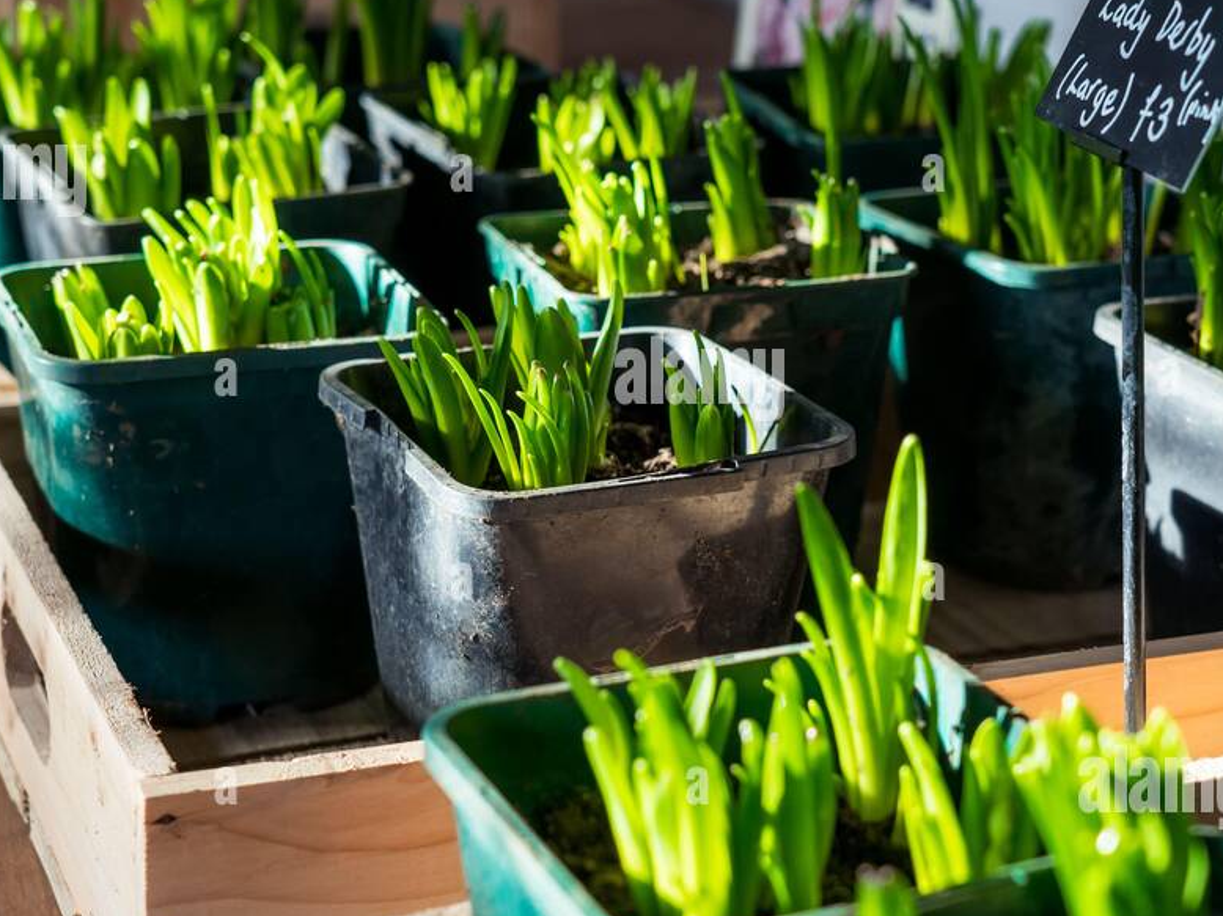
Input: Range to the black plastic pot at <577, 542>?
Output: About 91.1 centimeters from the camera.
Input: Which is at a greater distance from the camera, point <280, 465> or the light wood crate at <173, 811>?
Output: Point <280, 465> is deeper.
